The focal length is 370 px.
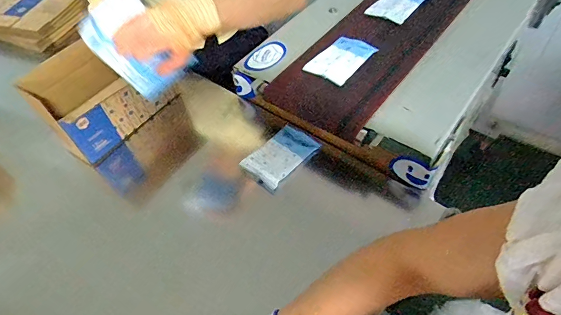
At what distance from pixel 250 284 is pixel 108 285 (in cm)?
38.5

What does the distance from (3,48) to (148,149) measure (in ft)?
1.93

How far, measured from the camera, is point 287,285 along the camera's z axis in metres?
1.04

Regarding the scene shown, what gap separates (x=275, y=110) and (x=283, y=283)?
531 millimetres

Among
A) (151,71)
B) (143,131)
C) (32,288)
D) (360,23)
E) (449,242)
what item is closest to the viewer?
(449,242)

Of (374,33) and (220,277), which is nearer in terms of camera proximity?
(374,33)

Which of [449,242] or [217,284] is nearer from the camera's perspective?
[449,242]

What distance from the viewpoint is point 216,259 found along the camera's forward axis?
3.394 feet

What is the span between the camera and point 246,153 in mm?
1044

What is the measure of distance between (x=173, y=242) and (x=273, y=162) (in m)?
0.49

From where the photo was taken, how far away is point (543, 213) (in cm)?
25.4

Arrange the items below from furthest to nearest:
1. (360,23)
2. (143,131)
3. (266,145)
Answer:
(360,23)
(143,131)
(266,145)

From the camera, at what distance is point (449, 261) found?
368mm

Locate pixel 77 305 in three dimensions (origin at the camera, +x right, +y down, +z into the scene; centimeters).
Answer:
(-54.5, 39.8, 100.3)

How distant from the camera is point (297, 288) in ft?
3.38

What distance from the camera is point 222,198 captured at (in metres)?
0.99

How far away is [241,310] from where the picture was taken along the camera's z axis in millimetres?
1058

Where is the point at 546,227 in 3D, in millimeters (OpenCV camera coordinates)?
(177, 47, 249)

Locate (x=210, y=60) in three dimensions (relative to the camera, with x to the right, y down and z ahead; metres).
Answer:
(-0.170, -0.235, 0.906)

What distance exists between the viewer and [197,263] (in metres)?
1.03

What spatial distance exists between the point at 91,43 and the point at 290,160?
1.211 ft

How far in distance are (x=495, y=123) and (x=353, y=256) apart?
1.55m

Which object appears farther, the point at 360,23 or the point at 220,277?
the point at 220,277
